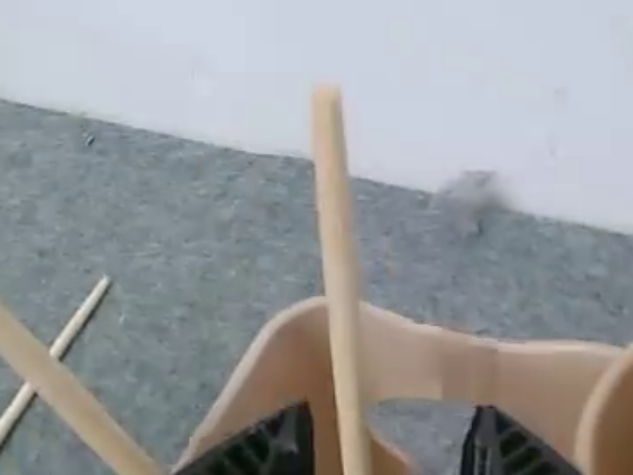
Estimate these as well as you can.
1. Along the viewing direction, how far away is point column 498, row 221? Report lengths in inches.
~15.7 inches
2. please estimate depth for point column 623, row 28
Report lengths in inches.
~13.2 inches
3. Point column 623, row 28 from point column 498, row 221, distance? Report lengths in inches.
~4.4 inches
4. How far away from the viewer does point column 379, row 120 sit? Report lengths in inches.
~17.2 inches
